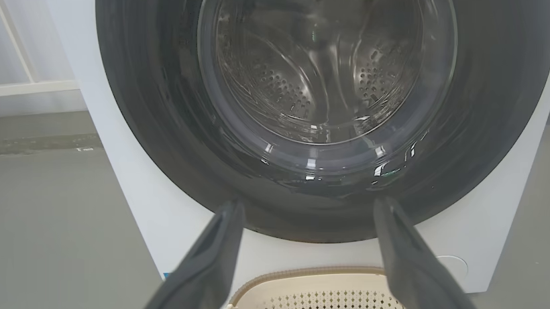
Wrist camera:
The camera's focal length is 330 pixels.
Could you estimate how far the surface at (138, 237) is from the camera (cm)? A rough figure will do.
85 cm.

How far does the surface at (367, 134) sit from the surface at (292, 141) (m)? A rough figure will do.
0.11 m.

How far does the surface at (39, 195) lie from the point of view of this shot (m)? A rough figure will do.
1.07 m.

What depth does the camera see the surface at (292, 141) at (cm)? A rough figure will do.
48 cm.

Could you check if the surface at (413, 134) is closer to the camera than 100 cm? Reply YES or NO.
YES.

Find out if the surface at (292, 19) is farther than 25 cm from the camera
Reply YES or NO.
YES.

